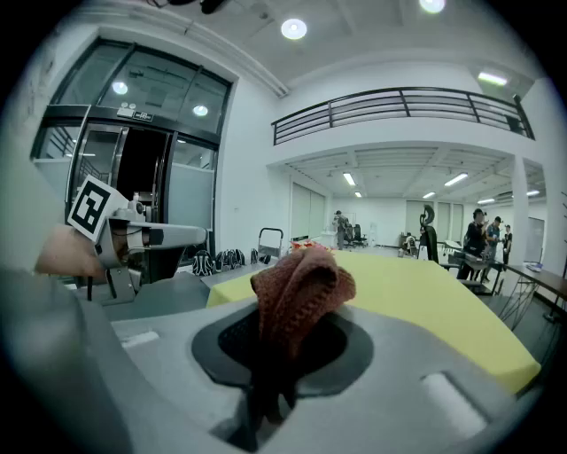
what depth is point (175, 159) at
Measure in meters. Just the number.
1.883
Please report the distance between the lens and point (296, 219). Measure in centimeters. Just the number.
481.6
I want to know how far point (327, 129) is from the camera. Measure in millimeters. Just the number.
2309
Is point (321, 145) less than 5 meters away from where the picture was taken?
yes
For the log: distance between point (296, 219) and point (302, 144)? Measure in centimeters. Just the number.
268.9
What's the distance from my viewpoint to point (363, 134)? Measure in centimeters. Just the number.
183.7
